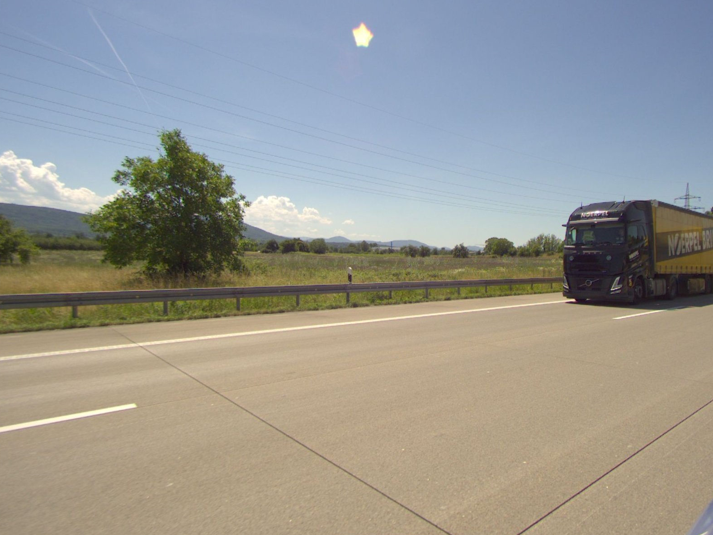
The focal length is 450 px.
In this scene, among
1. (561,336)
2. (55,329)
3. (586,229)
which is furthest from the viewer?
(586,229)

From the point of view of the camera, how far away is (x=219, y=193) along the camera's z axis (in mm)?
23875

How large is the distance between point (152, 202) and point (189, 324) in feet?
48.5

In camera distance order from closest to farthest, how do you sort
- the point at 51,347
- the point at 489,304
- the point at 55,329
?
1. the point at 51,347
2. the point at 55,329
3. the point at 489,304

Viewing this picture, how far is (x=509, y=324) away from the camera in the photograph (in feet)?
34.5

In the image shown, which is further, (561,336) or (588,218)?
(588,218)

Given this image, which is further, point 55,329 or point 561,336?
point 55,329

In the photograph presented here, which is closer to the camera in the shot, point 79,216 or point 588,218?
point 588,218

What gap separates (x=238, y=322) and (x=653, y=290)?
1570cm

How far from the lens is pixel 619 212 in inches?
630

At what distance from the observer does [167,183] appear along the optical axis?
22.3m

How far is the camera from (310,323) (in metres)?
10.9

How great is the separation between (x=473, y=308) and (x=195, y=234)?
16698mm

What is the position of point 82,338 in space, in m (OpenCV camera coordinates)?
(-5.25, 1.31, 8.91)

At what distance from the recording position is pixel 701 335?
890cm

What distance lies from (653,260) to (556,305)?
517 centimetres

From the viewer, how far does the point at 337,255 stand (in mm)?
75217

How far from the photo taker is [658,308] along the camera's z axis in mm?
14052

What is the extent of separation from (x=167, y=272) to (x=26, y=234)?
29.1m

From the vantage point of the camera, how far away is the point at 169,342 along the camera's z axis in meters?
8.36

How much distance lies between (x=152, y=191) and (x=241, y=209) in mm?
6275

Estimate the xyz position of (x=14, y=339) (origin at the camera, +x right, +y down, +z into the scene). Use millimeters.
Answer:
(-6395, 1304, 8755)

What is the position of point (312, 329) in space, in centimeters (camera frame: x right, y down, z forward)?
(-94, 130, 980)
